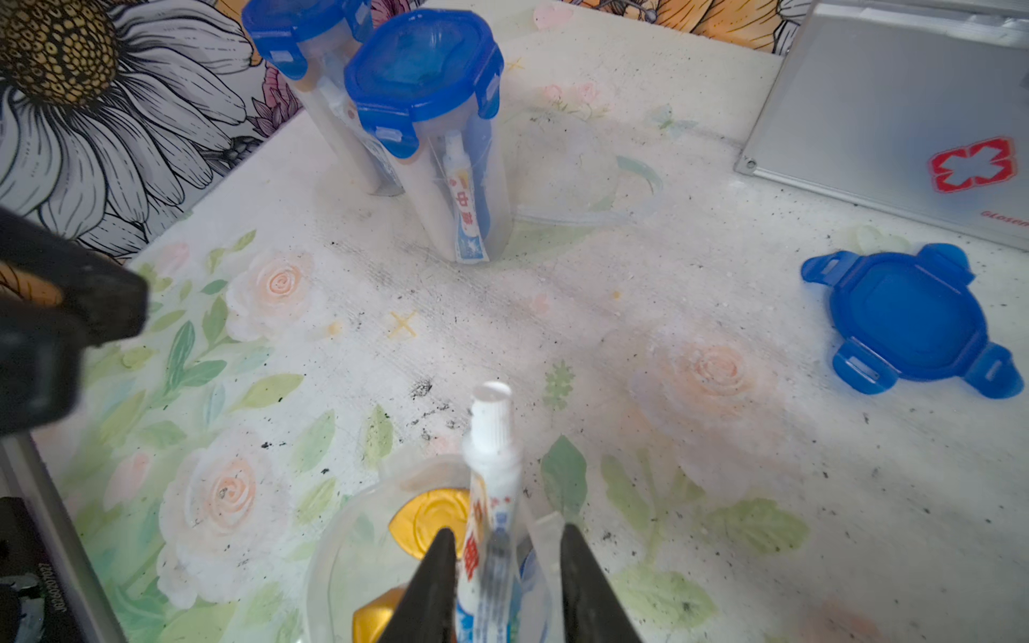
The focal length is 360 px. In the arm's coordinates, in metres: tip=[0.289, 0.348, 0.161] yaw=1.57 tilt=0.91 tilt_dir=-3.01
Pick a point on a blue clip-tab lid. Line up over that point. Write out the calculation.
Blue clip-tab lid: at (280, 23)
Where the gripper would land: (545, 526)
Error right in the image ≈ -0.146 m
Error up in the image ≈ 0.268 m
Image right, in the arm's axes = (cos(yaw), sin(yaw)) = (cos(1.57), sin(1.57)) = (0.001, 1.000)
Image up, in the arm's axes = (-sin(yaw), cos(yaw)) = (-1.000, 0.001)
Move = error right × image right + error up × image up = -0.146 × (0.001, 1.000) + 0.268 × (-1.000, 0.001) = (-0.268, -0.146) m
Goal = tip + move = (0.289, 0.348) + (-0.268, -0.146) = (0.021, 0.202) m
Length of the move = √((-0.268)² + (-0.146)²) = 0.305 m
Lined up before moving (within 0.02 m)? 0.305 ≥ 0.02, so no
